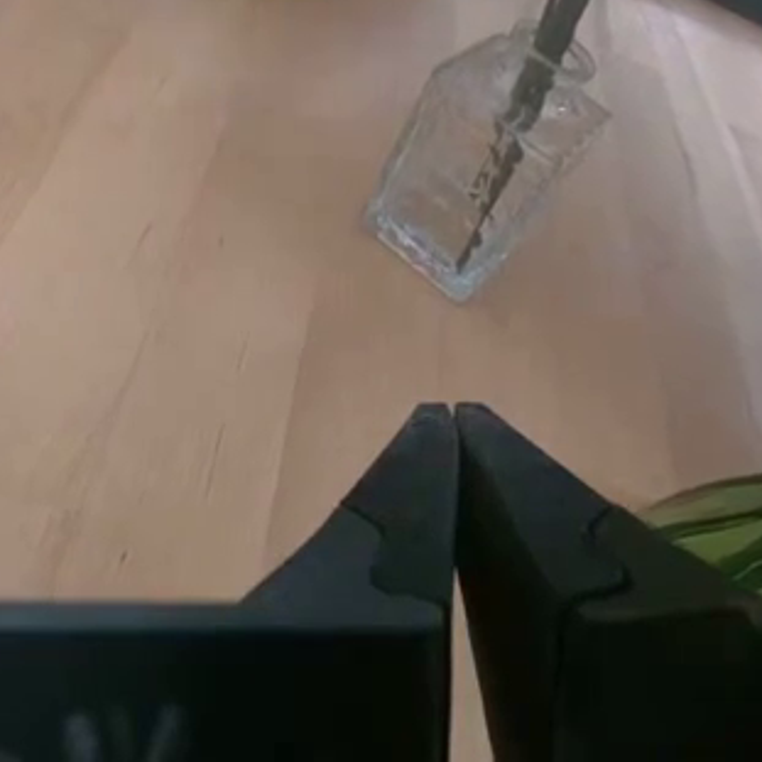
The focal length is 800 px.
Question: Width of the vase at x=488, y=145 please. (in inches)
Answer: About 2.1 inches.

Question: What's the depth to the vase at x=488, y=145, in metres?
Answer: About 0.254 metres.

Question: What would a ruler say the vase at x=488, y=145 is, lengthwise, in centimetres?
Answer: About 8.3 centimetres.

